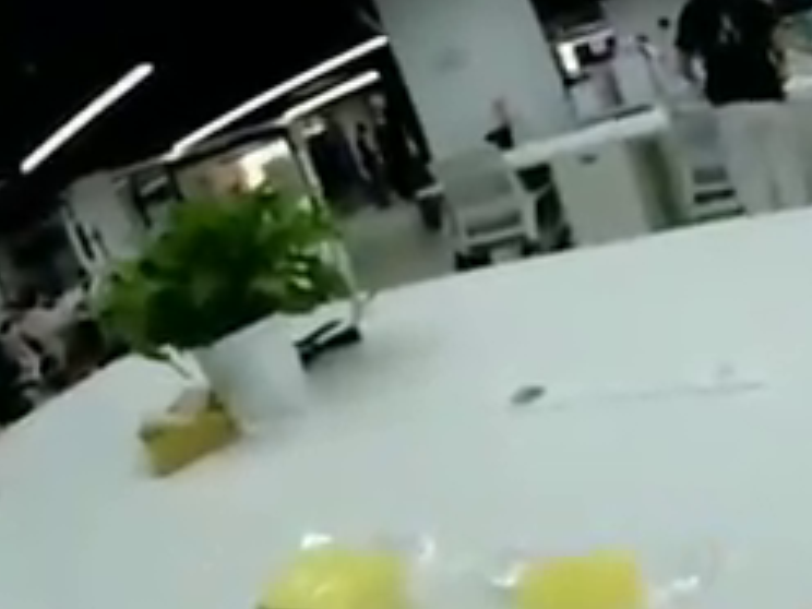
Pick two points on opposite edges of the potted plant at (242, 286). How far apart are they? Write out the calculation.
Physical size ~ 27.0 cm
Opposite edges: (195, 357), (301, 200)
Apparent size = sqrt((301 - 195)**2 + (357 - 200)**2) = 189 px
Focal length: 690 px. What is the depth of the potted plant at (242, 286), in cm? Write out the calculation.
Depth = focal length * physical size / apparent size = 690 * 27.0 / 189 = 98.6 cm
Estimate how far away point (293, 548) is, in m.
0.602
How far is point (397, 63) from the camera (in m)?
5.163
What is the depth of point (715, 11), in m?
2.250
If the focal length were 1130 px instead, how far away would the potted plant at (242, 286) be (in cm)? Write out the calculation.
Depth = focal length * physical size / apparent size = 1130 * 27.0 / 189 = 161.4 cm
